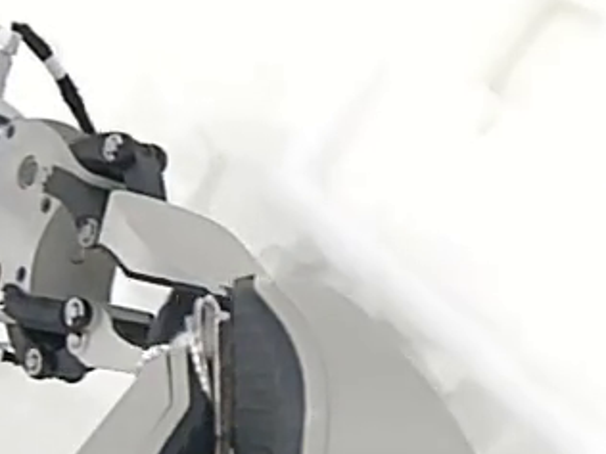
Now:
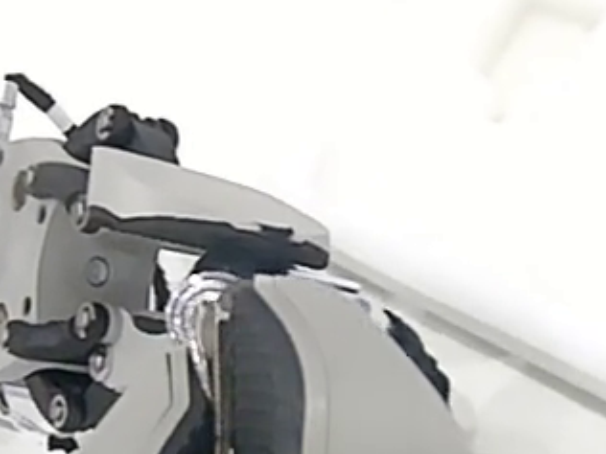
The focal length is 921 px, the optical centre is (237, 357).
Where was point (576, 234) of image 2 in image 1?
[529, 256]
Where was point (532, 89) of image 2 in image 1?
[526, 97]
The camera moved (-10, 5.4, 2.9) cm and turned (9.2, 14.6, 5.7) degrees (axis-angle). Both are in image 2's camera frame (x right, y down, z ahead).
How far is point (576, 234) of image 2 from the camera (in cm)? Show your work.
Same point in image 1: (529, 256)
Lens distortion: too large to triangulate
Estimated depth: about 31.4 cm
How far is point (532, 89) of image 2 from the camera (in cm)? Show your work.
Same point in image 1: (526, 97)
Lens distortion: too large to triangulate
Estimated depth: about 33.9 cm
